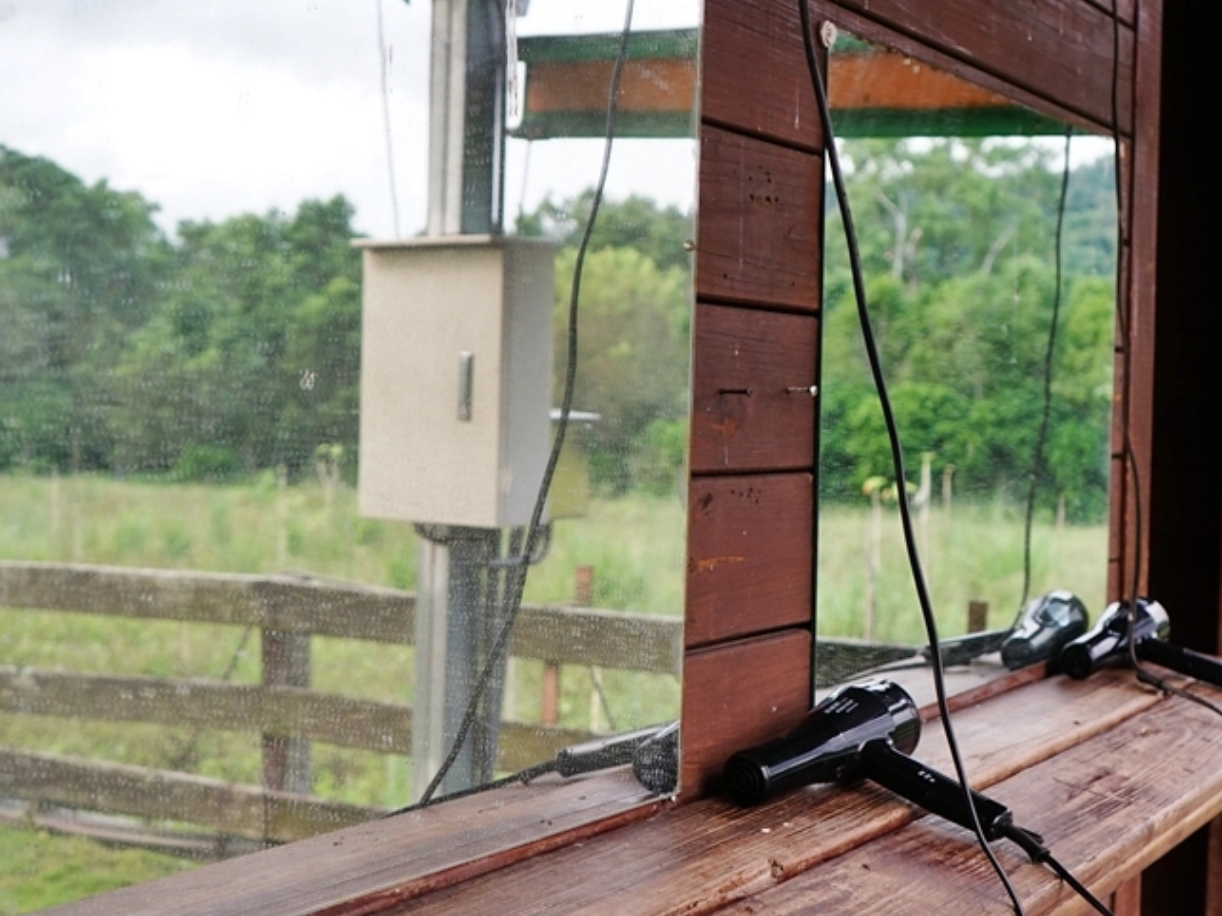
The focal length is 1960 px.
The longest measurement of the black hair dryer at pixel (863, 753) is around 0.25 meters.
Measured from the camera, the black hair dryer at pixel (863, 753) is 1.61 meters away.
